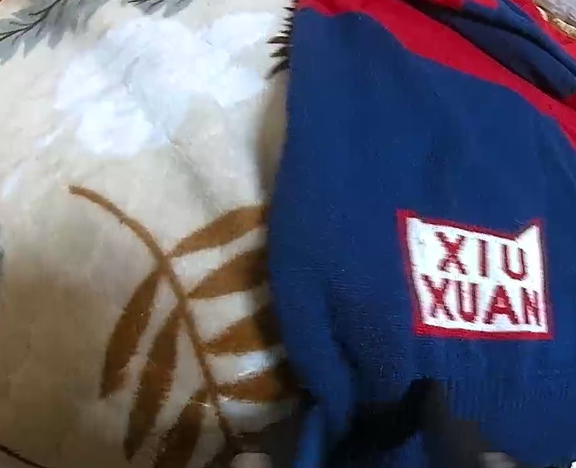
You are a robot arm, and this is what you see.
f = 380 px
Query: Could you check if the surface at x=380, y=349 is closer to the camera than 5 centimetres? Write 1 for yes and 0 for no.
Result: 0
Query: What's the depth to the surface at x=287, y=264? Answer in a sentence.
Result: From the viewpoint of this photo, the surface at x=287, y=264 is 11.4 centimetres away.
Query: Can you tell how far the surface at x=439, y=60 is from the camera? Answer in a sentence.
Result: Along the camera's viewing axis, the surface at x=439, y=60 is 20.9 centimetres out.
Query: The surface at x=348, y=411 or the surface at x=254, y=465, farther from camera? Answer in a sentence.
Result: When the surface at x=348, y=411 and the surface at x=254, y=465 are compared by camera distance, the farther is the surface at x=348, y=411.
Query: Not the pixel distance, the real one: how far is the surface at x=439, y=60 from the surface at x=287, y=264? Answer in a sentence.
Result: The vector from the surface at x=439, y=60 to the surface at x=287, y=264 has a length of 17.7 centimetres.
